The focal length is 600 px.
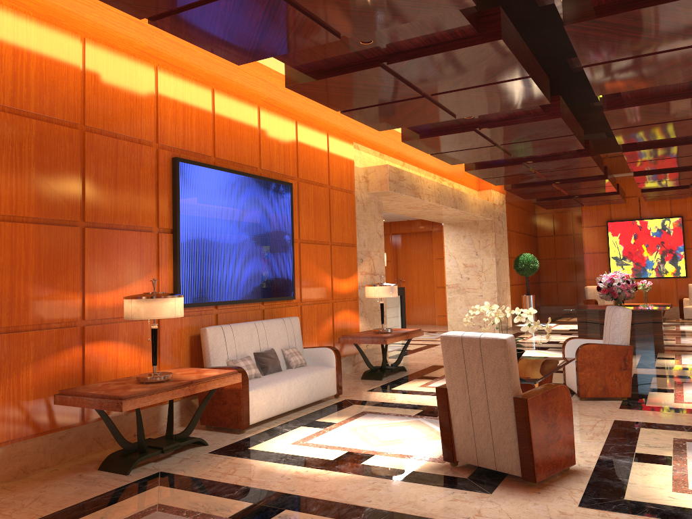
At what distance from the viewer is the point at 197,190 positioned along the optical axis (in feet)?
19.7

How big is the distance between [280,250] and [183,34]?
3128 millimetres

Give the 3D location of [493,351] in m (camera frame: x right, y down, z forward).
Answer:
(0.96, 0.75, 3.88)

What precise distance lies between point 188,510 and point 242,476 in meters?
0.64

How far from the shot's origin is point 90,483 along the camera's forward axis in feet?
13.6

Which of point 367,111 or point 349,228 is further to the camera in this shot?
point 349,228

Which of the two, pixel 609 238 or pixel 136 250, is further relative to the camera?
pixel 609 238

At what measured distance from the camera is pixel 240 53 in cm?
506

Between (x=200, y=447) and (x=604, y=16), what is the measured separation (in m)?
4.69

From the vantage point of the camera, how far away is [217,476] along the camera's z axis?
4.21 metres

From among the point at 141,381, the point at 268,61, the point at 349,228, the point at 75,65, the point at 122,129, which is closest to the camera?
the point at 141,381

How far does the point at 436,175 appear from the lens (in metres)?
12.5

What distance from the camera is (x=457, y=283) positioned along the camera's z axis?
598 inches

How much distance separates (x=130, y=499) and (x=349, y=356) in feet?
16.8

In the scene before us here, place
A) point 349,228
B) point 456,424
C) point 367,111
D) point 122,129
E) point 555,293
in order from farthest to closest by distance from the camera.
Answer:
1. point 555,293
2. point 349,228
3. point 367,111
4. point 122,129
5. point 456,424

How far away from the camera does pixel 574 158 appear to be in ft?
33.2

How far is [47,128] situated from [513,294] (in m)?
14.9

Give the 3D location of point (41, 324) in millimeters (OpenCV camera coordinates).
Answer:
(-2301, 669, 4526)

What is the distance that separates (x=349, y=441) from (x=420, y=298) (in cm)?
1261

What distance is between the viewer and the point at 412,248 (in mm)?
17621

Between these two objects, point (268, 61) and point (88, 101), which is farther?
point (268, 61)

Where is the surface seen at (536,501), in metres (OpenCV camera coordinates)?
(1.13, 1.58, 3.55)

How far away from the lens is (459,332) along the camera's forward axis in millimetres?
4111
